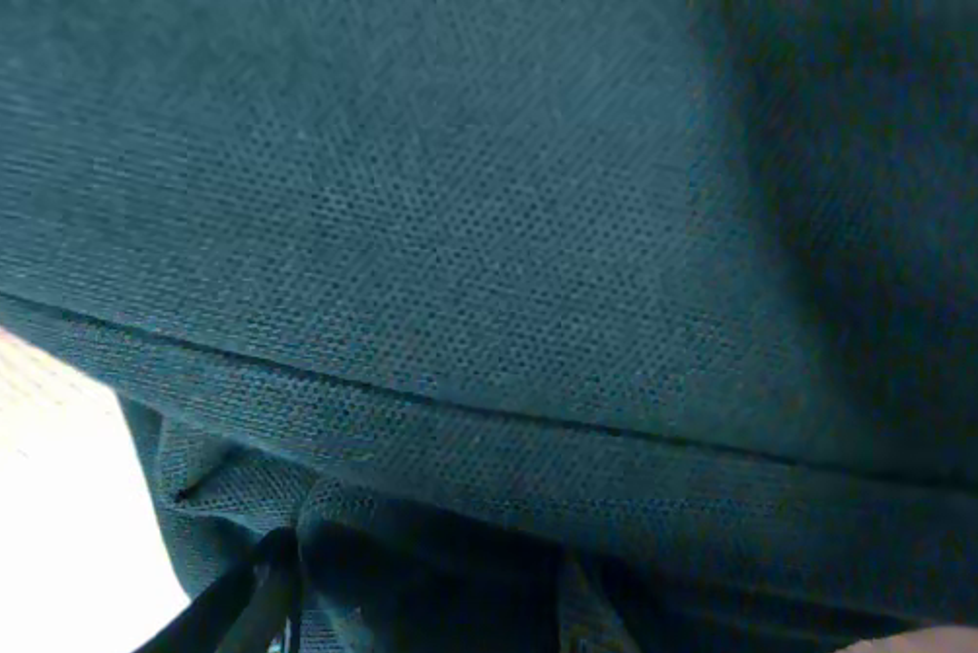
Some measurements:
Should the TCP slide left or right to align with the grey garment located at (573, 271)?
right
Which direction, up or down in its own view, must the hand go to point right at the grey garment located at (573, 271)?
up
